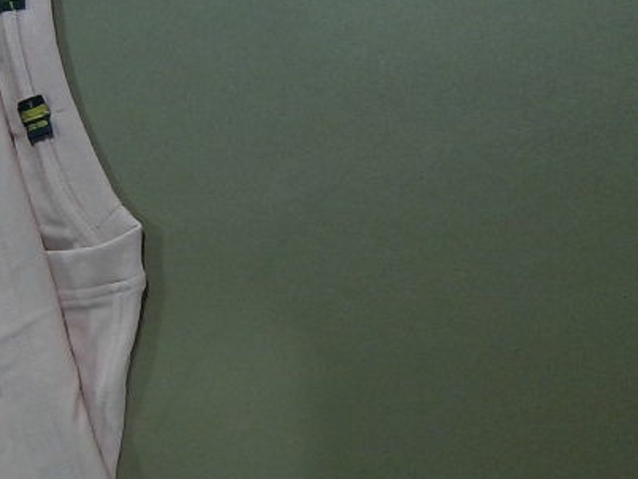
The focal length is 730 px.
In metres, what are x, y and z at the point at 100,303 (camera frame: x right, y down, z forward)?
(-0.088, 0.026, 0.291)

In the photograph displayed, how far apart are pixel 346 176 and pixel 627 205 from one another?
0.098 m

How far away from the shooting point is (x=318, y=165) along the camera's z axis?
279 millimetres

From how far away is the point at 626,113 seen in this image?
10.42 inches

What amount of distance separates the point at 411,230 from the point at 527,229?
4.0cm

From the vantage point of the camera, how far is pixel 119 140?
0.288m

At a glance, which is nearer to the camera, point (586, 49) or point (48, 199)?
point (586, 49)

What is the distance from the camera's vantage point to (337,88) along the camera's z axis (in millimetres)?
277

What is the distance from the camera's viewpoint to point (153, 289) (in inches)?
11.34

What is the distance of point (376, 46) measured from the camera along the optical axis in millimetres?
274

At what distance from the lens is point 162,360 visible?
0.946ft

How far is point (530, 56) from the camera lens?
0.878ft

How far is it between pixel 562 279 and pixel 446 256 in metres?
0.040

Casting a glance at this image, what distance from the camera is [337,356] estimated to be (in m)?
0.280

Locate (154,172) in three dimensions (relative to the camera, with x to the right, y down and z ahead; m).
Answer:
(-0.065, -0.027, 0.287)

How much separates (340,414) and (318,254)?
6.0 centimetres

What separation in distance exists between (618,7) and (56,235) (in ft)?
0.751

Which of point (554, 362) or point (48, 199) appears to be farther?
point (48, 199)

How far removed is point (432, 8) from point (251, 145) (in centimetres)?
8.4

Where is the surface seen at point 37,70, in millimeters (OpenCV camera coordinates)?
(-116, -70, 291)
